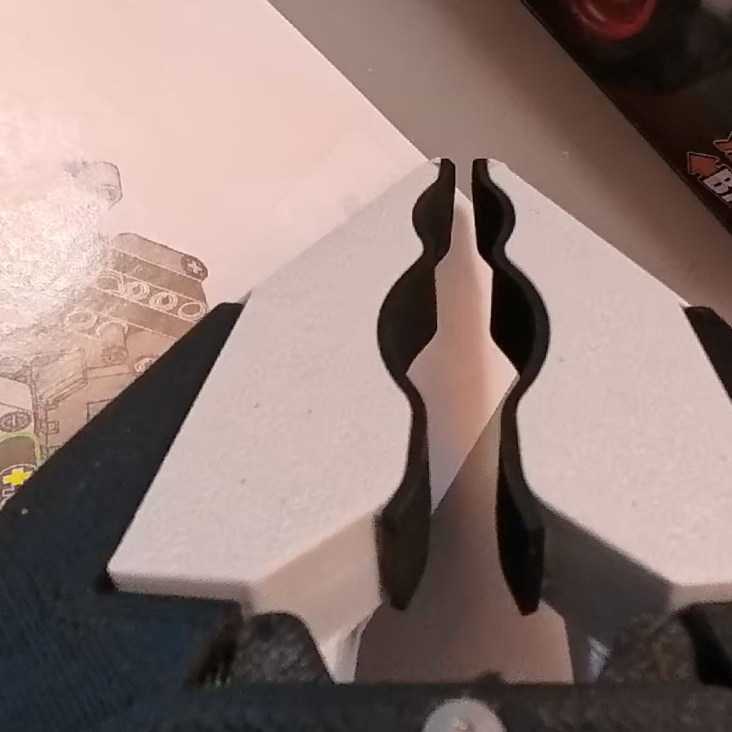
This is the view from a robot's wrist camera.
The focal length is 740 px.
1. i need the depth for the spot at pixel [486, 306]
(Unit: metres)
Its depth is about 0.160 metres.
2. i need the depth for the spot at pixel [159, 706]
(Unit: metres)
Its depth is about 0.059 metres.
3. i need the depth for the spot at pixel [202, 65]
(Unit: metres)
Its depth is about 0.141 metres.
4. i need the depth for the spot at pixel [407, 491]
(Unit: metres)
Its depth is about 0.075 metres.
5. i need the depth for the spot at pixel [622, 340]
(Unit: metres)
Its depth is about 0.087 metres.
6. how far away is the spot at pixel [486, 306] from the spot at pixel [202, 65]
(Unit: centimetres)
About 7.7 centimetres apart.
